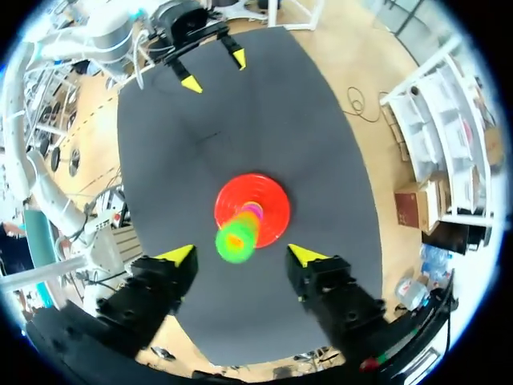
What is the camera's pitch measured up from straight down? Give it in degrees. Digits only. 1
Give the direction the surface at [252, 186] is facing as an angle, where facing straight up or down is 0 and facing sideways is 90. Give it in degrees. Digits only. 2
